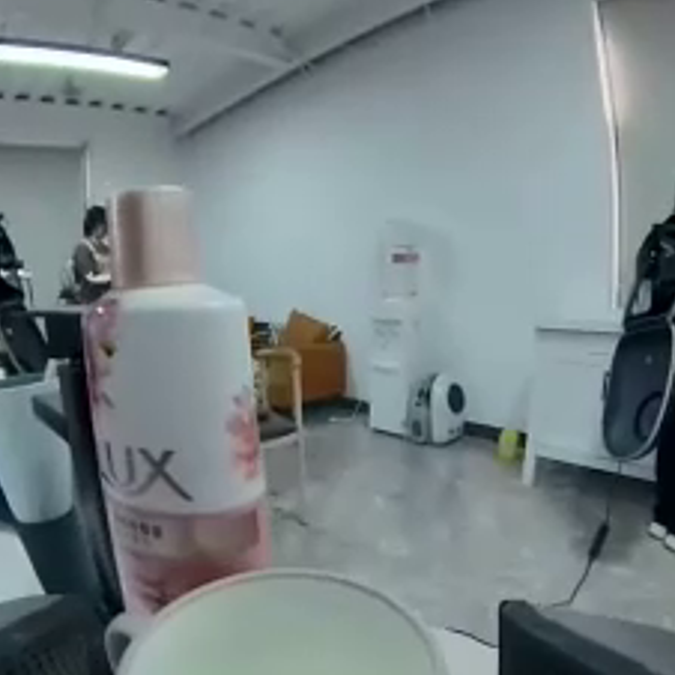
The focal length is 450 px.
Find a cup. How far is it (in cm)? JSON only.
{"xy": [28, 458], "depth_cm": 36.1}
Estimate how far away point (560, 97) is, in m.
2.156
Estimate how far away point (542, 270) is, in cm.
248.2
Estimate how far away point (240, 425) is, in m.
0.154
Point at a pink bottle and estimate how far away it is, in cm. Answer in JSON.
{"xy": [168, 347], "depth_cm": 14.2}
